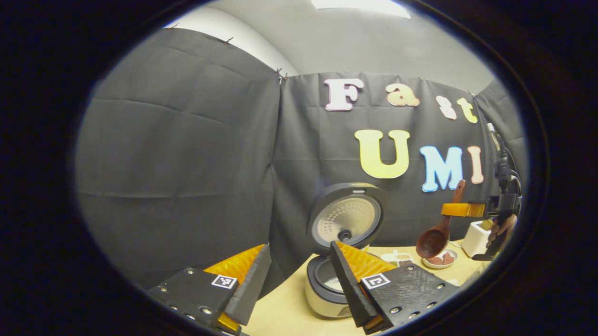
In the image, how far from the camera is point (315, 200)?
1.234 ft

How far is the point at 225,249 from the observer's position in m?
0.59

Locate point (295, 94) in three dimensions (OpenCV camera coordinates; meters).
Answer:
(-0.032, -0.662, 1.077)

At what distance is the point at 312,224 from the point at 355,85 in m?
1.12

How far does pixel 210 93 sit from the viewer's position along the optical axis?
0.59m

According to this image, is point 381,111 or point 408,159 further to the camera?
point 381,111

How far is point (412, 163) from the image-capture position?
0.73 m

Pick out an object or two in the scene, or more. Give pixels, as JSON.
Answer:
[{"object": "table", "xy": [286, 314]}, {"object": "plate", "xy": [440, 263]}, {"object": "cooker", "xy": [329, 286]}]

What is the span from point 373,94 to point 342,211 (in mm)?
993

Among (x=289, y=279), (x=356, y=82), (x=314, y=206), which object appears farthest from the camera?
(x=356, y=82)

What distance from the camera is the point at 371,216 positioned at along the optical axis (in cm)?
38.3

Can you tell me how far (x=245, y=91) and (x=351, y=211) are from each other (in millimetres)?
940

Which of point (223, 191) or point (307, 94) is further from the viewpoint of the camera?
point (307, 94)

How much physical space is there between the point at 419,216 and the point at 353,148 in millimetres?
657

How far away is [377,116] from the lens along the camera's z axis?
0.85 m

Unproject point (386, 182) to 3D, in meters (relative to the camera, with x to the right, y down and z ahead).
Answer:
(0.508, 0.098, 0.778)

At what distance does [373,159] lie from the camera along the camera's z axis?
80.9 cm

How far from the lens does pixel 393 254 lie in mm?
509
